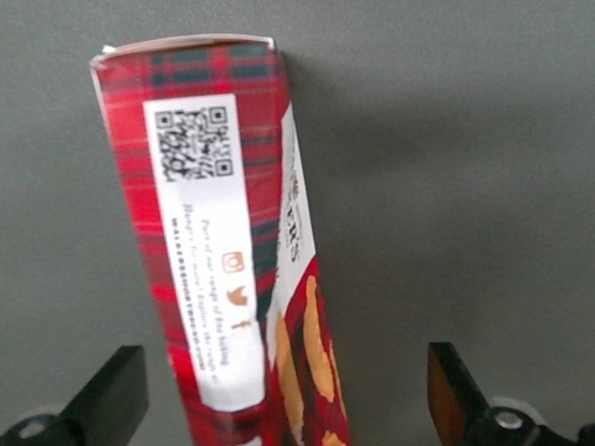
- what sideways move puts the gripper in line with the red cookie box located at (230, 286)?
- left 8 millimetres
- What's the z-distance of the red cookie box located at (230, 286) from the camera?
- about 106 millimetres
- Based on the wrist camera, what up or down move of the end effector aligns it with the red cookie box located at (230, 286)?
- up 41 millimetres
